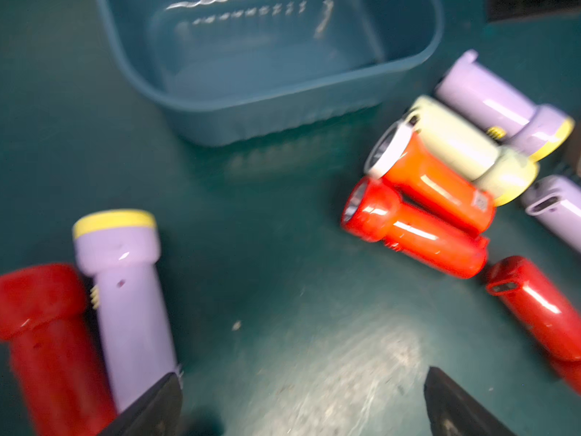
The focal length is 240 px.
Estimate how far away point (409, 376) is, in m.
0.207
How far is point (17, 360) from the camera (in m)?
0.138
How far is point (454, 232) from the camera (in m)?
0.204
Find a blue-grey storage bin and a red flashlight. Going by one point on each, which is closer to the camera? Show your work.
Blue-grey storage bin: at (246, 68), depth ≈ 22.9 cm
Red flashlight: at (376, 217), depth ≈ 18.5 cm
Depths: 18.5 < 22.9
Closer to the camera: red flashlight
